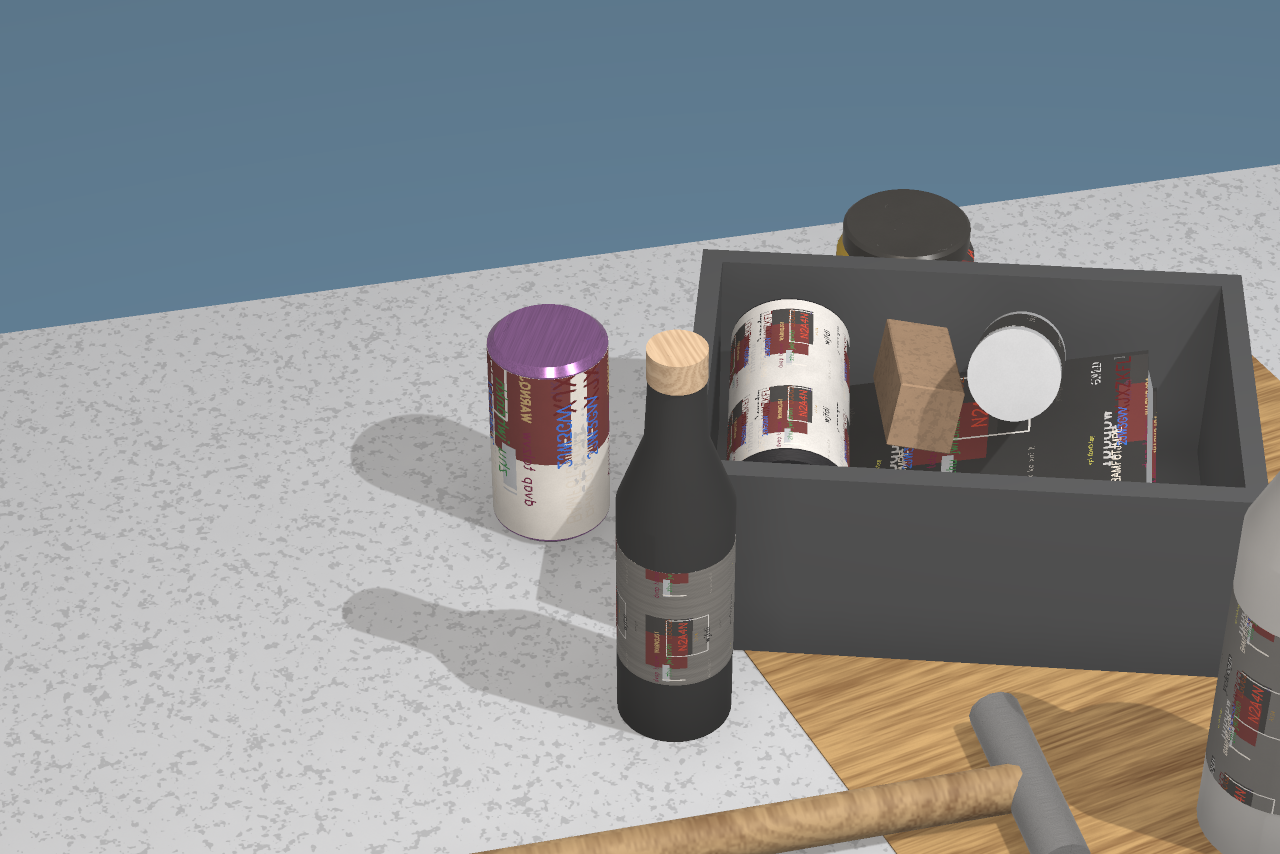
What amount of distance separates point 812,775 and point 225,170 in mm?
2095

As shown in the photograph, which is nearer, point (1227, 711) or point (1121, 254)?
point (1227, 711)

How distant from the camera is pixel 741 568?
5.075 ft

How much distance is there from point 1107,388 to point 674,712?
30.8 centimetres

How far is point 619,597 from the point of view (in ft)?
4.90

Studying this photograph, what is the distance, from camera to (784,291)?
65.60 inches

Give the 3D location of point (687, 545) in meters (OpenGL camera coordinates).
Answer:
(0.023, -0.058, -1.447)

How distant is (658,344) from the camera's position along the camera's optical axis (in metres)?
1.41

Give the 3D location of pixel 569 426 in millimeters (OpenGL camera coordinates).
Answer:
(-38, 0, -1601)

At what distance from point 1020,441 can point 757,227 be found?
178.4 centimetres

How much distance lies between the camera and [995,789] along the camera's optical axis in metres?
1.47

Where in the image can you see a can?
(549, 422)

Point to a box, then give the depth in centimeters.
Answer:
(918, 386), 155.4 centimeters

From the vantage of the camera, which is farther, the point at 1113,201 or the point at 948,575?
the point at 1113,201

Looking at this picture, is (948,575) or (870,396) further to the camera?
(870,396)

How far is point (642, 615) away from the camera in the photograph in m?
1.48

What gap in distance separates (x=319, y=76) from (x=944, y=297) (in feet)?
6.83

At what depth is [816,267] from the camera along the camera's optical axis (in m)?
1.65

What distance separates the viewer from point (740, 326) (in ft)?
5.38
